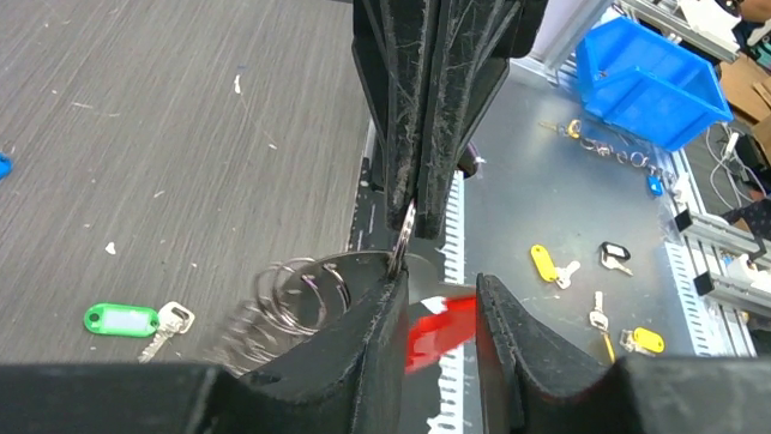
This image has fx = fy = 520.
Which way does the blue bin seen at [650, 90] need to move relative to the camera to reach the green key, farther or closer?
closer
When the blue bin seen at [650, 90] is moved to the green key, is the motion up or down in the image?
down
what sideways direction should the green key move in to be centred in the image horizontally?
right
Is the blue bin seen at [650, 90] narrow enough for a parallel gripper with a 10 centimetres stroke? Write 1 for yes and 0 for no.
0
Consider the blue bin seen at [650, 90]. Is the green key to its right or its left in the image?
left
